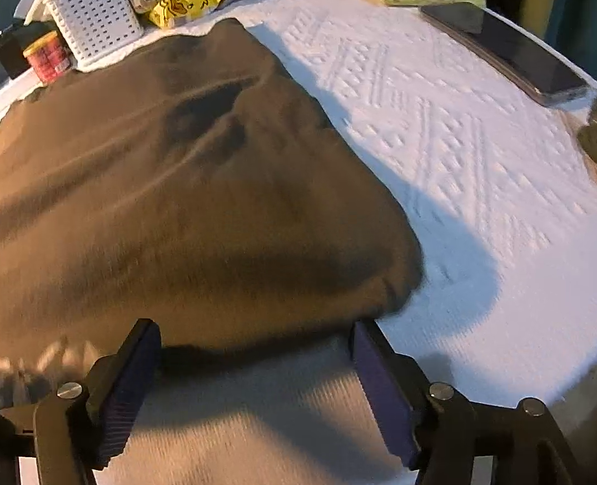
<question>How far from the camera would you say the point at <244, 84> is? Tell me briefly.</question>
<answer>Depth: 21.3 centimetres.</answer>
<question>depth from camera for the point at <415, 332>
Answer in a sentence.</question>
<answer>The point at <415, 332> sits about 12.3 centimetres away.</answer>
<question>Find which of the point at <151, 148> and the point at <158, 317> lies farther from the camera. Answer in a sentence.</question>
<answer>The point at <151, 148>, it's more distant.</answer>
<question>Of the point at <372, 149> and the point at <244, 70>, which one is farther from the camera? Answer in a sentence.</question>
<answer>That would be the point at <244, 70>.</answer>
